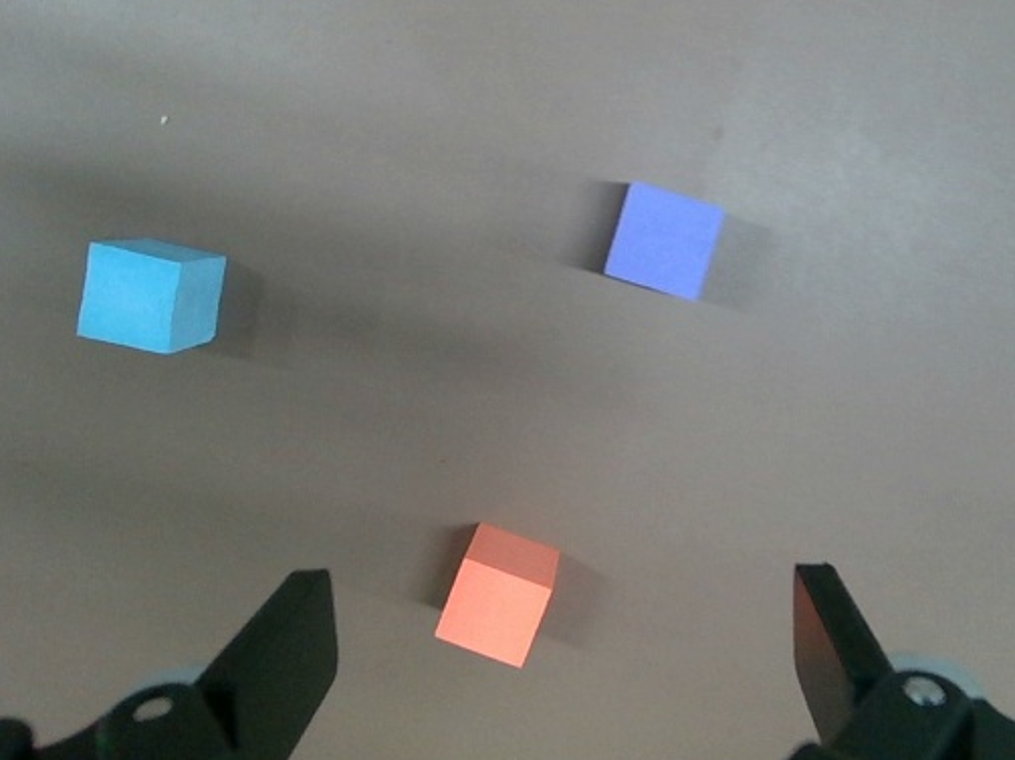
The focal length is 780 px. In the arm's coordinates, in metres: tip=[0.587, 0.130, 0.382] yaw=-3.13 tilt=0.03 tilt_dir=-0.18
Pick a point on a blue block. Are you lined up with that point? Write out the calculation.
Blue block: pixel (152, 293)
Where the gripper would land: (613, 322)
Offset right in the image ≈ -0.286 m
Offset up in the image ≈ 0.030 m
Image right, in the arm's axes = (cos(yaw), sin(yaw)) = (cos(-3.13), sin(-3.13)) = (-1.000, -0.012)
Image up, in the arm's axes = (-sin(yaw), cos(yaw)) = (0.012, -1.000)
Move = offset right × image right + offset up × image up = -0.286 × (-1.000, -0.012) + 0.030 × (0.012, -1.000) = (0.286, -0.027) m
Goal = tip + move = (0.587, 0.130) + (0.286, -0.027) = (0.873, 0.103) m
Length of the move = √(0.286² + (-0.027)²) = 0.287 m
Lined up (within 0.02 m)? 0.287 ≥ 0.02, so no
